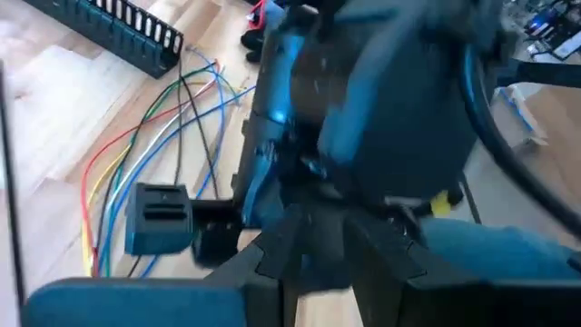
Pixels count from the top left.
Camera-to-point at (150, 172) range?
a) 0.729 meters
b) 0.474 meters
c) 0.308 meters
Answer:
c
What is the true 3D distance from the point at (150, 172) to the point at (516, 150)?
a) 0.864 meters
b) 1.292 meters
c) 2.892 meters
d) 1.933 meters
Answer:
c
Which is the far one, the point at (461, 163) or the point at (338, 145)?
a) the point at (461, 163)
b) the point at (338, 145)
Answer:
a
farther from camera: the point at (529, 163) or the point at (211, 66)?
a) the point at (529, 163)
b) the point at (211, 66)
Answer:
a
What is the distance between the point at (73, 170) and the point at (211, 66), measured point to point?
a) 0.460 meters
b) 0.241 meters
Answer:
b
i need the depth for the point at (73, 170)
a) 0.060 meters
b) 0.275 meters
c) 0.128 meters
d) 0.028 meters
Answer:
b
